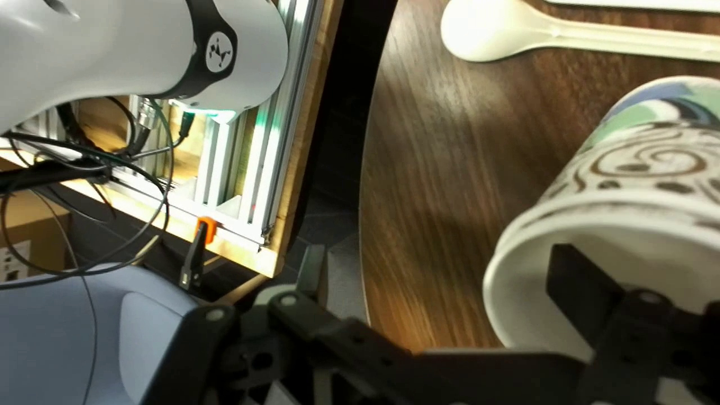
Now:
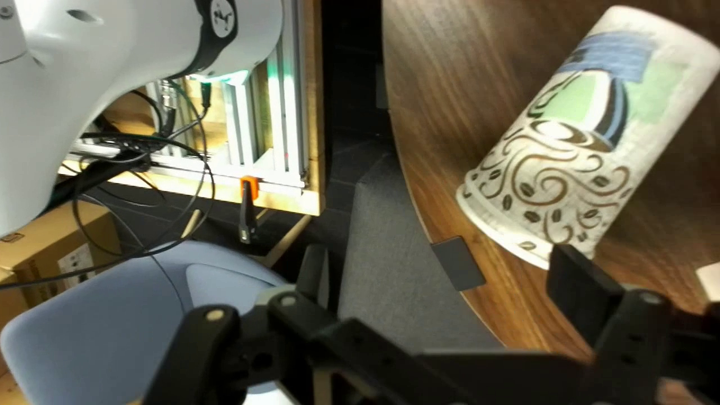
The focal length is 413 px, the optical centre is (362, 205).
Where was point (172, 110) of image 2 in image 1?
[146, 130]
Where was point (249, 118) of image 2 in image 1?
[225, 159]
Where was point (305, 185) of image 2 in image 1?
[264, 242]
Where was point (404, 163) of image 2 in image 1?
[363, 252]
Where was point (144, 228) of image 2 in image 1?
[99, 241]
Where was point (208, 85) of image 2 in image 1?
[191, 115]
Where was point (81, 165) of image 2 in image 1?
[35, 159]
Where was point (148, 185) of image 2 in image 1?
[102, 199]
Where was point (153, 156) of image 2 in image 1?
[115, 171]
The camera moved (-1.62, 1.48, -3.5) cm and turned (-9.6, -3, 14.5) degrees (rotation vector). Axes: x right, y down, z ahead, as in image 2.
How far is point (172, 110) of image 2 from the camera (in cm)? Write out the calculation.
Match in image 1: (146, 130)
Lens distortion: small
With the camera's turn undone = (146, 130) rotated by (9.6, 3, -14.5) degrees = (145, 115)
Shift in x = 145 - 172 = -27 px
Pixels from centre = 145 - 362 = -217 px
Depth = (focal length * move right - pixels from centre * move ahead) / shift = (413 * (-1.62) - (-217) * (-3.5)) / (-27) = (-669.06 - 759.5) / (-27) = -1428.56 / (-27) = 52.9 cm
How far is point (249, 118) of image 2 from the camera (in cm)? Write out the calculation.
Match in image 1: (225, 159)
Lens distortion: small
With the camera's turn undone = (225, 159) rotated by (9.6, 3, -14.5) degrees = (229, 123)
Shift in x = 229 - 249 = -20 px
Pixels from centre = 229 - 362 = -133 px
Depth = (focal length * move right - pixels from centre * move ahead) / shift = (413 * (-1.62) - (-133) * (-3.5)) / (-20) = (-669.06 - 465.5) / (-20) = -1134.56 / (-20) = 56.7 cm
